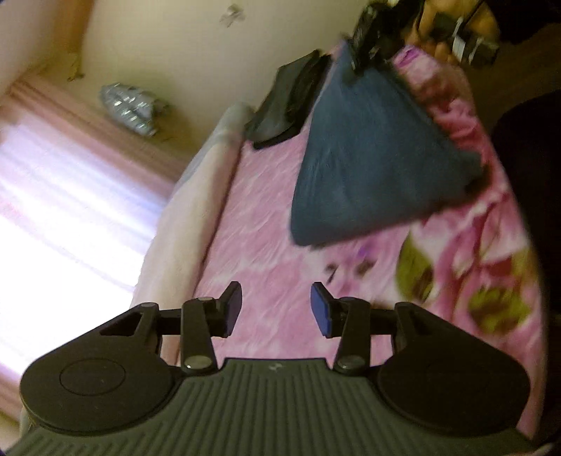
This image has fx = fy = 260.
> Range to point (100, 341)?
6.0 centimeters.
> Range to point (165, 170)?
169.0 centimeters.
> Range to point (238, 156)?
100.3 centimeters.
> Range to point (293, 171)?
54.3 centimeters.
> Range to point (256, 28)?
134.4 centimeters.
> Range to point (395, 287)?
23.3 centimeters.
